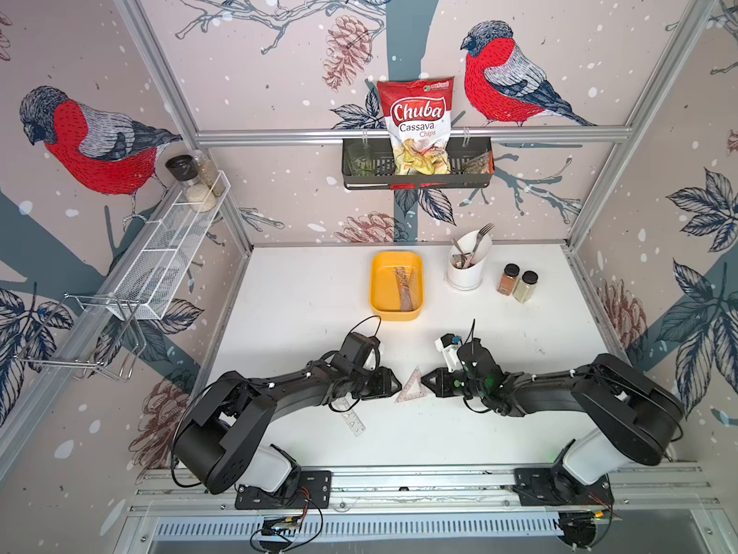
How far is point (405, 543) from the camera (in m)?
0.69
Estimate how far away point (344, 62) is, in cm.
84.2
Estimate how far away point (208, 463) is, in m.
0.43
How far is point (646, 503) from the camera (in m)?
0.73
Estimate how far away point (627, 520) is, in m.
0.72
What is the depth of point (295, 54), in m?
0.82
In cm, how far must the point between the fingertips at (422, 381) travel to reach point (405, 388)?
4.9
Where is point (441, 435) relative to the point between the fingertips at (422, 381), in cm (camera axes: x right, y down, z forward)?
4.1, 11.2, -6.2
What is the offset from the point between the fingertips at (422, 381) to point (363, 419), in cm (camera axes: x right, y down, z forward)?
-14.9, 8.1, -4.4
